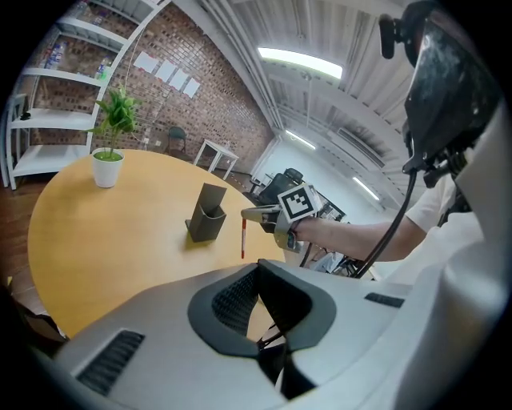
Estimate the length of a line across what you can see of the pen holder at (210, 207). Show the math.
Real size ≈ 9.2 cm
Opposite edges: (194, 208), (223, 221)
Size in the image = sqrt((223 - 194)^2 + (221 - 208)^2) = 32 px
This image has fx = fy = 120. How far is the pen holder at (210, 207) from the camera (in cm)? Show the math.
Depth = focal length * real size / size in the image = 120 * 9.2 / 32 = 34.5 cm
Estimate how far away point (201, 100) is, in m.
1.704
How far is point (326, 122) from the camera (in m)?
2.589
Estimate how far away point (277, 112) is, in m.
3.129
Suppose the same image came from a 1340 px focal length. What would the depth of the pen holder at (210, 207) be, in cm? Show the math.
Depth = focal length * real size / size in the image = 1340 * 9.2 / 32 = 385.2 cm
